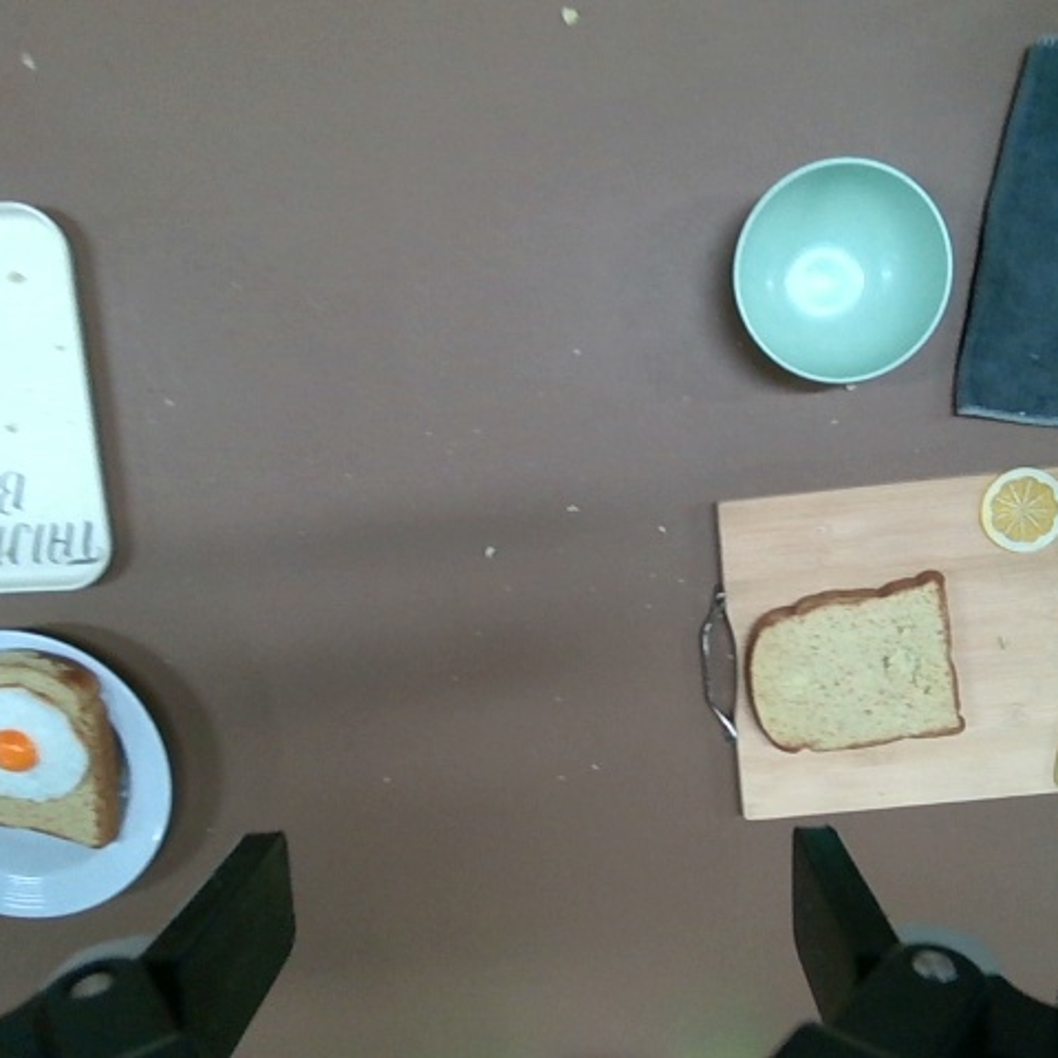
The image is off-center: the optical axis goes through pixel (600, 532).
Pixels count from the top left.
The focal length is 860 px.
Where would the fried egg be in the camera's coordinate system (x right, y up, z backward)? Give x, y, z in centimetres. [-40.0, -14.6, -58.2]
Suppose the camera sits at the origin with axes x right, y up, z backward. Where, in centimetres, is the slice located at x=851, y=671? [17.8, -9.8, -60.1]
